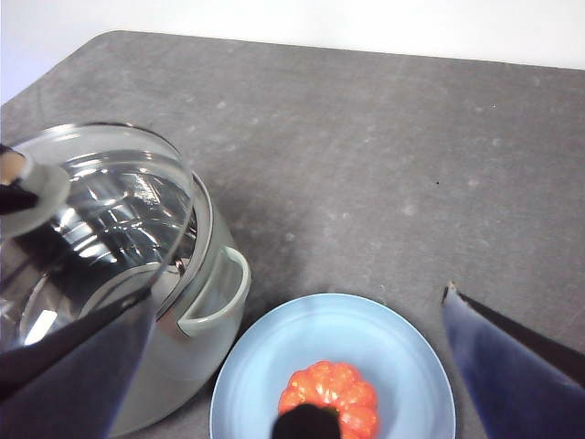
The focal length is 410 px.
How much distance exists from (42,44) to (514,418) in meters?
1.297

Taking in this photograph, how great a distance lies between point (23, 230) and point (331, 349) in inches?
10.75

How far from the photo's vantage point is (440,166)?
1.712 feet

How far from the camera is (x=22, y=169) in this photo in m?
0.298

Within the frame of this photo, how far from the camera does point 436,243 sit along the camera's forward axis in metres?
0.451

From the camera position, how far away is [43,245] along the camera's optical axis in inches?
16.28

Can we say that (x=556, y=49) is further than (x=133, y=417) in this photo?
Yes

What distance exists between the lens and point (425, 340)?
362mm

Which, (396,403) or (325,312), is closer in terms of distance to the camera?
(396,403)

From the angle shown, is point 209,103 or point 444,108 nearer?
point 444,108

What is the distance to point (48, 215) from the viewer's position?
304 millimetres

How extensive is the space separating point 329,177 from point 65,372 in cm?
46.7

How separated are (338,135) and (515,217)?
0.252 meters

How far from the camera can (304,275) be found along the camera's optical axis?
447mm

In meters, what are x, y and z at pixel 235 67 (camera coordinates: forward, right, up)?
(0.747, -0.117, 0.273)

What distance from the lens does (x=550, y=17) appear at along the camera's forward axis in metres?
0.579

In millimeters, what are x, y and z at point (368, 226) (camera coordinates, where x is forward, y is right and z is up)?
(478, 80, -9)

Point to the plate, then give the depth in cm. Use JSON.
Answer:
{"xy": [265, 366], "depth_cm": 38.6}
